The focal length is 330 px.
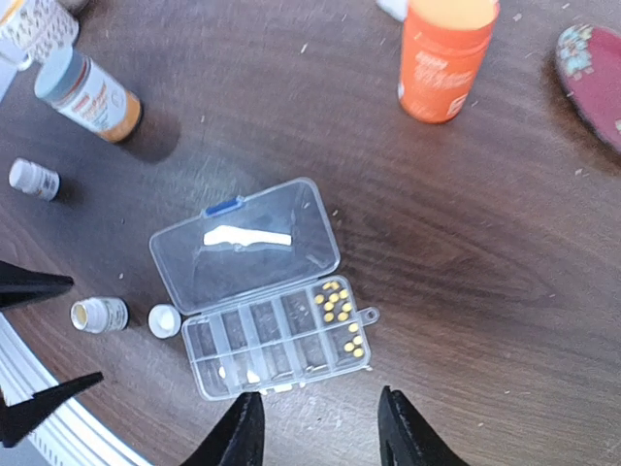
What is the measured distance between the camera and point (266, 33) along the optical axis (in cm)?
28.5

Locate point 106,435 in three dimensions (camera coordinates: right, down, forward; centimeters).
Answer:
(-20.9, 20.4, 23.9)

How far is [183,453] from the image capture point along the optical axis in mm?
225

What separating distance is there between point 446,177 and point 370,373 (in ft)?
0.502

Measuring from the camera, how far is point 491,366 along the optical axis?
0.657 ft

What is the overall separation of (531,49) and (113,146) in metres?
0.432

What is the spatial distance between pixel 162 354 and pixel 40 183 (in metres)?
0.236

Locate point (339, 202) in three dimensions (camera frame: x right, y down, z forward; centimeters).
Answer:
(1.8, -2.1, 24.1)

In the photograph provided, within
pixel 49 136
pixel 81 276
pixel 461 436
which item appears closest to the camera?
pixel 461 436

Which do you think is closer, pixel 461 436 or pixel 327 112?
pixel 461 436

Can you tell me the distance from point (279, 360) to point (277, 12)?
32.5 centimetres

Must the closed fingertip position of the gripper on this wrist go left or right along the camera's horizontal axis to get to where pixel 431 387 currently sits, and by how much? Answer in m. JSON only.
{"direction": "right", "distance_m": 0.081}

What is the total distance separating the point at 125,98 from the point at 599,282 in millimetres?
449

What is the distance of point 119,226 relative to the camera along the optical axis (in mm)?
273

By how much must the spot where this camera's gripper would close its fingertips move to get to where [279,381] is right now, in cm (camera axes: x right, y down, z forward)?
(-2.6, 5.0, 12.0)

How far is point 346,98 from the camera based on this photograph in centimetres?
25.6

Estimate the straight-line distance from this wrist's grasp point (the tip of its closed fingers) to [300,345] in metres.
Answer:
0.124

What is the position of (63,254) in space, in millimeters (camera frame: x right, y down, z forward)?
(-271, 26, 283)

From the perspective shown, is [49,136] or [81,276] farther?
[49,136]

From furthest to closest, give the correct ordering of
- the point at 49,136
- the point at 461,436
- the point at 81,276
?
1. the point at 49,136
2. the point at 81,276
3. the point at 461,436

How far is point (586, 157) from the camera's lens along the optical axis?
0.694ft

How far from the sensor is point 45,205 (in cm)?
30.2

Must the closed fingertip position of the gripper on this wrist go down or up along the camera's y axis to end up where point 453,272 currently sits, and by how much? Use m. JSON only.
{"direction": "up", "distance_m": 0.025}

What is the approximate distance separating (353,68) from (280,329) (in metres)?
0.219

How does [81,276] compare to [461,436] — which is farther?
[81,276]

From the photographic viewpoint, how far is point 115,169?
287 mm

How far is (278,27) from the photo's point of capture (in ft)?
0.930
